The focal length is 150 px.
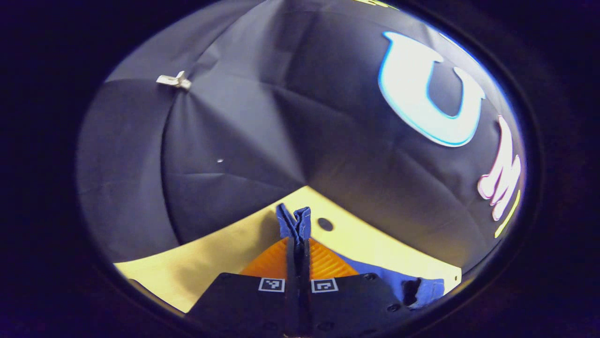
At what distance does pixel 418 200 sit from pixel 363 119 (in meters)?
0.29

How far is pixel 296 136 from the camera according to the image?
411 millimetres

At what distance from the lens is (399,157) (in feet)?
1.01

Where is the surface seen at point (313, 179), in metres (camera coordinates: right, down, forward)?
(0.043, 0.025, 0.480)

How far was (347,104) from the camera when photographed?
0.31 m

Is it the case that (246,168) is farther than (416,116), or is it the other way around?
(246,168)

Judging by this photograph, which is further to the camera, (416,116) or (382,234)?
(382,234)

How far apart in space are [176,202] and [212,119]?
338mm

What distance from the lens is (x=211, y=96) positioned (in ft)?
0.99

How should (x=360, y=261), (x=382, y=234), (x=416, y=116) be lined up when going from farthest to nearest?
(x=382, y=234), (x=360, y=261), (x=416, y=116)

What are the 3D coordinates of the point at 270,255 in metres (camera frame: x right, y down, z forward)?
(-0.024, 0.077, 0.104)

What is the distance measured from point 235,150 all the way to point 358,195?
15.48 inches

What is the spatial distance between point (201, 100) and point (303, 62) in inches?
11.67

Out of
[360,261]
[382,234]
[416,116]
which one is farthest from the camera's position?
[382,234]

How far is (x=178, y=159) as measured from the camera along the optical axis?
1.150 feet

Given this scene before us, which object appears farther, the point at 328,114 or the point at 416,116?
the point at 328,114

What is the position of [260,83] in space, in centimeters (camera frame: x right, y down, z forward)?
(-10.8, -27.9, 33.8)

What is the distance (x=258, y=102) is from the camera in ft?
1.19

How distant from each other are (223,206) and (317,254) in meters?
0.43

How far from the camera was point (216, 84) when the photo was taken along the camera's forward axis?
0.947 feet

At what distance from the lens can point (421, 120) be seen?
8.87 inches

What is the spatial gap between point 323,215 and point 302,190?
0.428 feet

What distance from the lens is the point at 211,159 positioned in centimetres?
39.4
